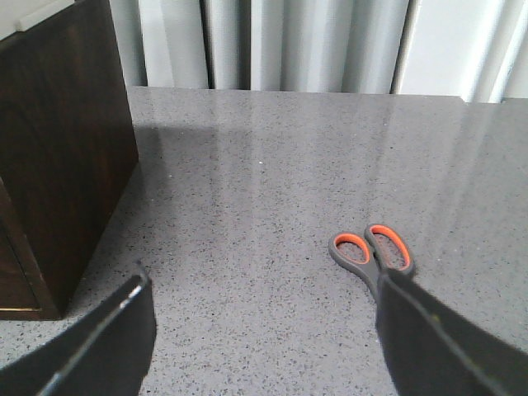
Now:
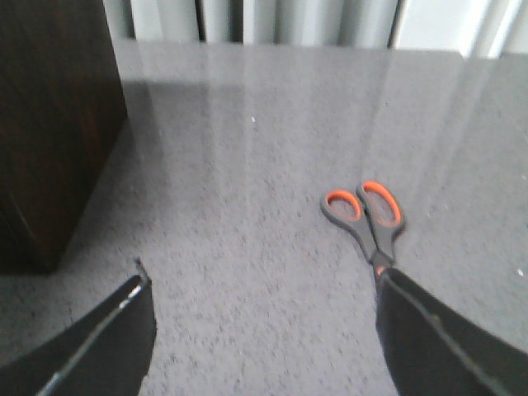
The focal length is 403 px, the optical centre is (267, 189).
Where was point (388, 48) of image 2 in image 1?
[391, 94]
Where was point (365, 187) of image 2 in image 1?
[373, 230]
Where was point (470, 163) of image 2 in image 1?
[478, 207]
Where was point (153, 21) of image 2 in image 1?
[164, 69]
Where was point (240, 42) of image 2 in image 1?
[248, 89]
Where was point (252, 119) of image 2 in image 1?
[260, 162]
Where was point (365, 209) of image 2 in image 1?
[374, 251]
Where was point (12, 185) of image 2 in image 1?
[25, 229]
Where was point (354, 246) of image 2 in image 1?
[364, 291]
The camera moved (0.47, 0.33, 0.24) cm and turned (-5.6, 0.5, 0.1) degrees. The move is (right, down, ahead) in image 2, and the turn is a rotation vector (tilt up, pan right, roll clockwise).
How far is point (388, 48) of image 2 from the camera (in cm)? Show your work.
Same point in image 1: (391, 94)
Lens distortion: small
Corrected for the turn = (391, 94) rotated by (5.6, -0.5, -0.1) degrees = (390, 51)
Disparity in y = 51 - 48 = 3 px, too small to triangulate
Depth ≈ 72.4 cm
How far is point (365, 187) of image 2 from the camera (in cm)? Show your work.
Same point in image 1: (373, 230)
Lens distortion: small
Corrected for the turn = (373, 230) rotated by (5.6, -0.5, -0.1) degrees = (369, 190)
Disparity in x = 369 - 365 = 4 px, too small to triangulate
Depth ≈ 42.6 cm
